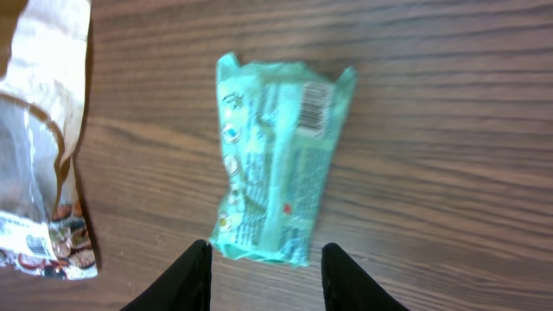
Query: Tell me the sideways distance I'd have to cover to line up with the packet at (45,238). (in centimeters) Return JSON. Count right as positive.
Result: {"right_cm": -17.8}
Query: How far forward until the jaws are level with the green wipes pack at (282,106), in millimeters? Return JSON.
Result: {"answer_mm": 73}
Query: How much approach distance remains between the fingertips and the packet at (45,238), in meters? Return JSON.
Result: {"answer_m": 0.095}
